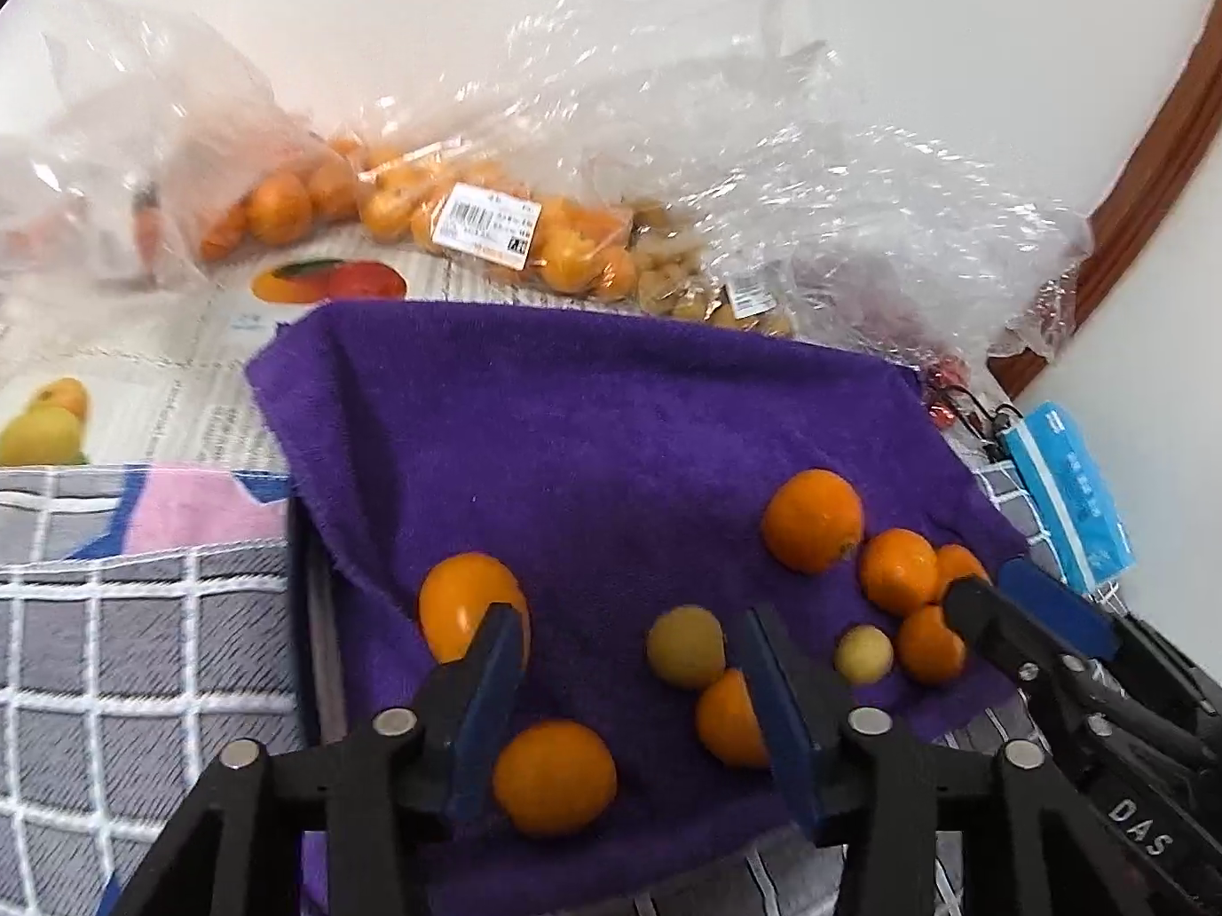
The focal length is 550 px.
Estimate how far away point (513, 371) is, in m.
0.223
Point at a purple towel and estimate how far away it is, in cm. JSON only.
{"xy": [606, 430], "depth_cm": 23.6}
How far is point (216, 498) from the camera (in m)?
0.152
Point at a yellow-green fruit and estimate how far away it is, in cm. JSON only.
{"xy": [686, 645], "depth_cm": 16.7}
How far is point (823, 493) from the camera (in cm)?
21.4
